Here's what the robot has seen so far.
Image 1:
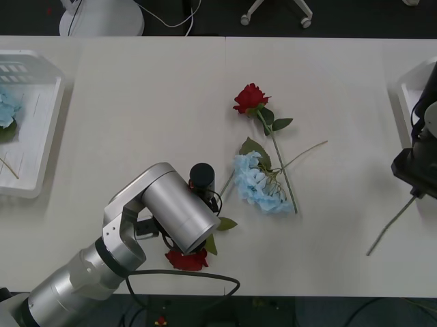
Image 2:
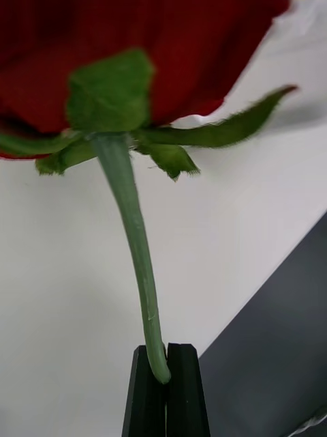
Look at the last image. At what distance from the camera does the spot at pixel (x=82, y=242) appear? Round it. approx. 22 centimetres
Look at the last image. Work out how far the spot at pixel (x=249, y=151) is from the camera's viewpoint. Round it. approx. 25 centimetres
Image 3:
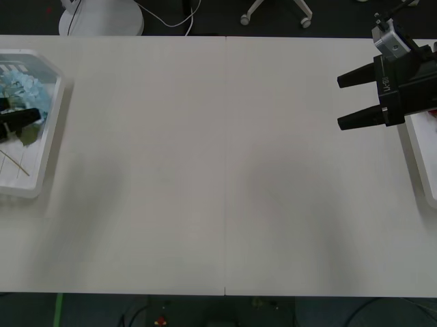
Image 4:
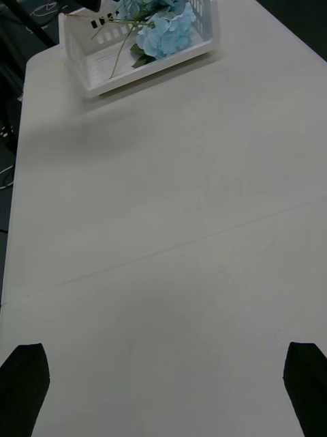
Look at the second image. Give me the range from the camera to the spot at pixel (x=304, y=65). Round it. approx. 24 centimetres
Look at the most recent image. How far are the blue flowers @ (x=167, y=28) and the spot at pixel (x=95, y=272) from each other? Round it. approx. 60 centimetres
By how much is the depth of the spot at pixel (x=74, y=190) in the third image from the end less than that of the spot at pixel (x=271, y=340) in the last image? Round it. 12 centimetres
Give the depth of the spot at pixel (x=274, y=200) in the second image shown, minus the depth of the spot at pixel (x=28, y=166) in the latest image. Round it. -35 centimetres
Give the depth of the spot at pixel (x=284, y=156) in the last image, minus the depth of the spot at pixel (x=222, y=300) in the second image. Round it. 16 centimetres
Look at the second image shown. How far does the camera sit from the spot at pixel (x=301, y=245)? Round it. approx. 32 centimetres
